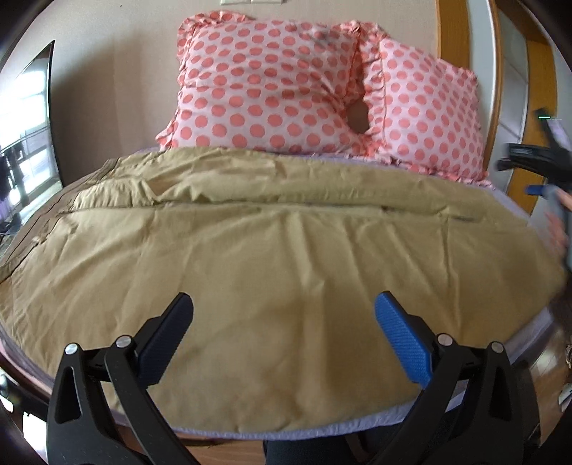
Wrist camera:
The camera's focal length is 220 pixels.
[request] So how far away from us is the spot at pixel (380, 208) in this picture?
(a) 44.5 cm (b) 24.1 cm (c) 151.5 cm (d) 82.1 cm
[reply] b
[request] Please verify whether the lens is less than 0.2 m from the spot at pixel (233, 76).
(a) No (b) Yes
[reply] a
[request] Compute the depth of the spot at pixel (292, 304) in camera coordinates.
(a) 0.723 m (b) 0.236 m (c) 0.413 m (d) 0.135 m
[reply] d
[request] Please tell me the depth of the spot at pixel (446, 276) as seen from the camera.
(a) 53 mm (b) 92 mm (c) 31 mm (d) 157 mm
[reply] d
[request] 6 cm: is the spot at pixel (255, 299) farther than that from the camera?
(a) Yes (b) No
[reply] a
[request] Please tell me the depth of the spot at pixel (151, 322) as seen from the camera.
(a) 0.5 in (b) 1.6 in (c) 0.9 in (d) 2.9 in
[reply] d
